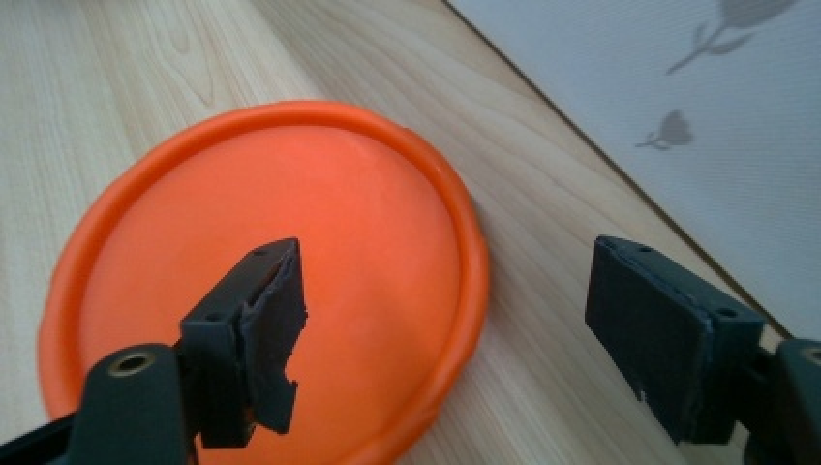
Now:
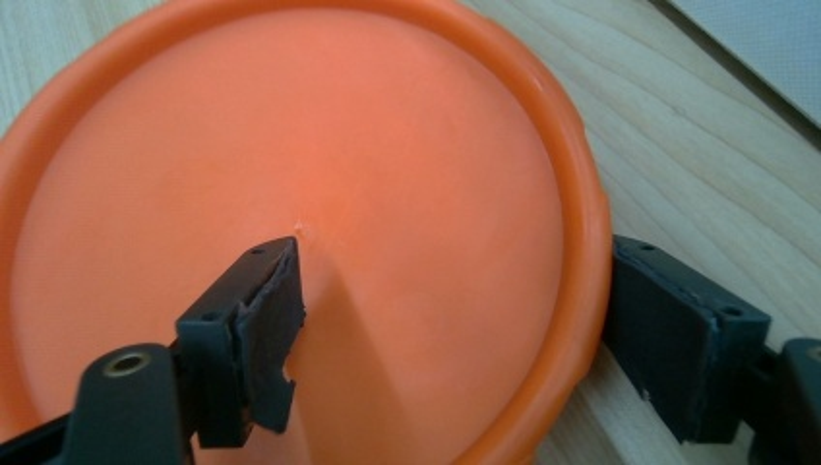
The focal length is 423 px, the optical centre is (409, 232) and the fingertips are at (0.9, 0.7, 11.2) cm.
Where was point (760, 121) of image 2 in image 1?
[613, 189]
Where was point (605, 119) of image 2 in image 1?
[504, 190]
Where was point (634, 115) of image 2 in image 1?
[525, 186]
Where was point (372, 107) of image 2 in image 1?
[335, 188]
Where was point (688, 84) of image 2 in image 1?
[565, 162]
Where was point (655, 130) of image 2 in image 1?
[540, 197]
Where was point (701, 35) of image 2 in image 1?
[573, 127]
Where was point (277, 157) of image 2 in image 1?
[267, 226]
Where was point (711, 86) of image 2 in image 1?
[581, 163]
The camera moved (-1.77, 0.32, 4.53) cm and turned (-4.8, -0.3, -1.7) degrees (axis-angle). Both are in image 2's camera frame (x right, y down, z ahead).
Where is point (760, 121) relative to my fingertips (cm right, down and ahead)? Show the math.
Match in image 1: (613, 189)
Lens distortion: small
With the camera's turn undone = (613, 189) rotated by (4.8, 0.3, 1.7) degrees = (620, 159)
Disparity in x = 620 - 760 = -140 px
Pixels from centre = 620 - 409 = 211 px
Depth = (focal length × move right - pixels from centre × move ahead) / disparity = (423 × (-1.77) - 211 × 4.53) / (-140) = (-748.71 - 955.83) / (-140) = -1704.54 / (-140) = 12.2 cm
Right of the camera = (x - centre x) × depth / focal length = (760 - 409) × 12.2 / 423 = 10.1 cm
Down from the camera = (y - centre y) × depth / focal length = (121 - 232) × 12.2 / 423 = -3.2 cm
Offset = (right, down, depth) - fingertips = (10.1, -3.2, 12.2) - (0.9, 0.7, 11.2) = (9.2, -3.9, 1.0) cm
Is that point where the fingertips would close? no
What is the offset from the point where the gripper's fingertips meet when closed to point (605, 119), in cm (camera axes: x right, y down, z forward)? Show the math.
Match in image 1: (504, 190)
Lens distortion: small
With the camera's turn undone = (504, 190) rotated by (4.8, 0.3, 1.7) degrees = (509, 157)
Disparity in x = 509 - 605 = -96 px
Pixels from centre = 509 - 409 = 100 px
Depth = (focal length × move right - pixels from centre × move ahead) / disparity = (423 × (-1.77) - 100 × 4.53) / (-96) = (-748.71 - 453) / (-96) = -1201.71 / (-96) = 12.5 cm
Right of the camera = (x - centre x) × depth / focal length = (605 - 409) × 12.5 / 423 = 5.8 cm
Down from the camera = (y - centre y) × depth / focal length = (119 - 232) × 12.5 / 423 = -3.3 cm
Offset = (right, down, depth) - fingertips = (5.8, -3.3, 12.5) - (0.9, 0.7, 11.2) = (4.9, -4.0, 1.3) cm
Is that point where the fingertips would close? no
